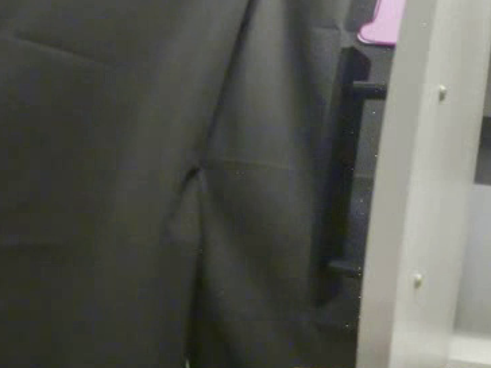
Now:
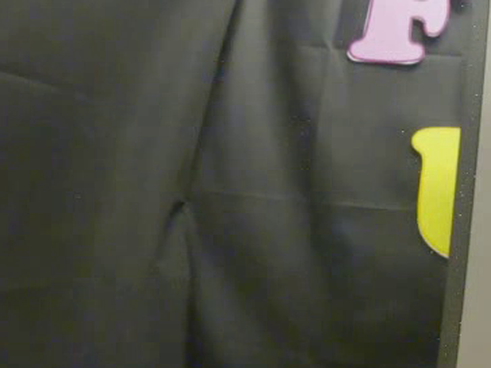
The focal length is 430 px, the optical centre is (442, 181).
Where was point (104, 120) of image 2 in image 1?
[126, 92]
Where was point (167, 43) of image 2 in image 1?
[188, 20]
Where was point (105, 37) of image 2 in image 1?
[129, 14]
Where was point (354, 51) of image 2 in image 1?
[363, 34]
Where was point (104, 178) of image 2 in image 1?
[123, 146]
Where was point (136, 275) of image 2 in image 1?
[149, 238]
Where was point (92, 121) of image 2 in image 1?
[114, 93]
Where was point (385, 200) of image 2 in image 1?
hidden
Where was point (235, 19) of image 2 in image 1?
out of view
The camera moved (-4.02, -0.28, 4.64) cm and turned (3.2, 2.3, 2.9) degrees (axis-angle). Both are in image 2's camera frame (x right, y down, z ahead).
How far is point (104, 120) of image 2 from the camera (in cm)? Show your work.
Same point in image 1: (126, 92)
Lens distortion: too large to triangulate
Depth by eye ≈ 70.1 cm
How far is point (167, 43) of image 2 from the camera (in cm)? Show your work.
Same point in image 1: (188, 20)
Lens distortion: too large to triangulate
Depth by eye ≈ 84.7 cm
